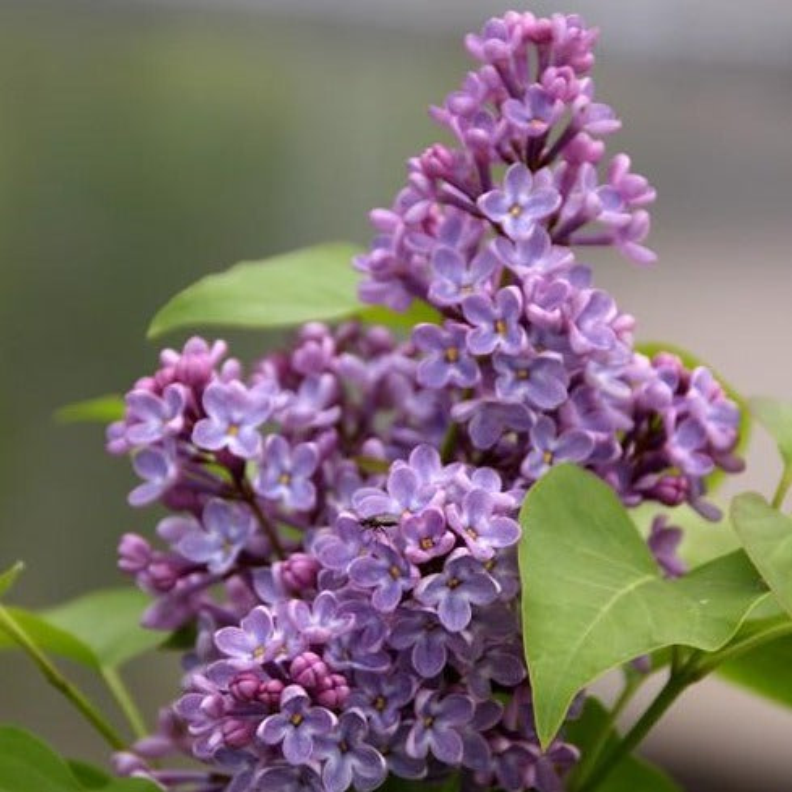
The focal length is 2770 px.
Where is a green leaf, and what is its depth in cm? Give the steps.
Location: (608, 591)
Endpoints: (520, 572), (740, 621)
Apparent size = √((740 - 520)² + (621 - 572)²) = 225 px
Actual size ≈ 4.3 cm
Depth = focal length · actual size / apparent size = 2770 · 4.3 / 225 = 52.9 cm
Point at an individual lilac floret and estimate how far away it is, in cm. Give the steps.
Location: (520, 201)
Endpoints: (493, 221), (551, 180)
Apparent size = √((551 - 493)² + (221 - 180)²) = 71 px
Actual size ≈ 1.4 cm
Depth = focal length · actual size / apparent size = 2770 · 1.4 / 71 = 54.6 cm
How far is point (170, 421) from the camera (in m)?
0.567
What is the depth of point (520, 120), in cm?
56.2
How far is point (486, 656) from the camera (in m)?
0.536
